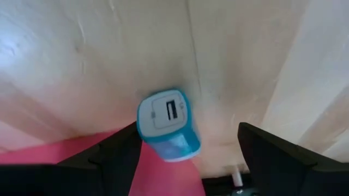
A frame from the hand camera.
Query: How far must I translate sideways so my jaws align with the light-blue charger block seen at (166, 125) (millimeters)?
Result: My estimate is 14 millimeters to the left.
